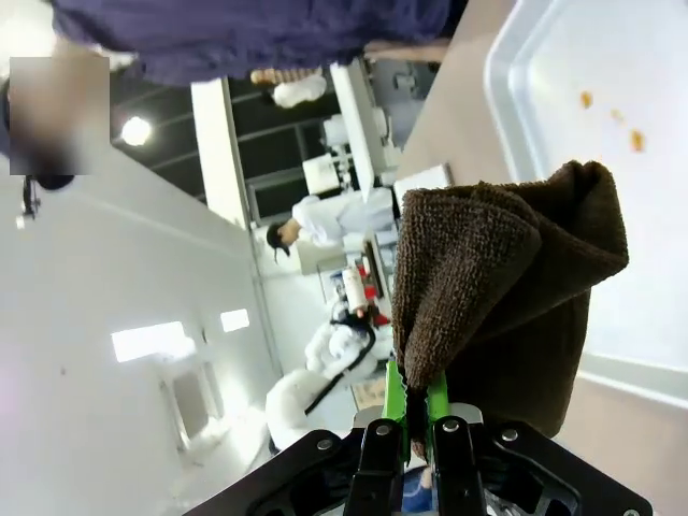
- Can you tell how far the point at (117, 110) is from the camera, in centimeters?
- 540.4 centimeters
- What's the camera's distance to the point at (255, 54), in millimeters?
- 567 millimeters
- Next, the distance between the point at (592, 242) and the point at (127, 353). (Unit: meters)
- 2.654 meters
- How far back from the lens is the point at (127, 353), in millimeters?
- 2262 millimeters
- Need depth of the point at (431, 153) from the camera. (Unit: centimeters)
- 77.6 centimeters
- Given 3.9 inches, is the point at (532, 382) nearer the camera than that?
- nope
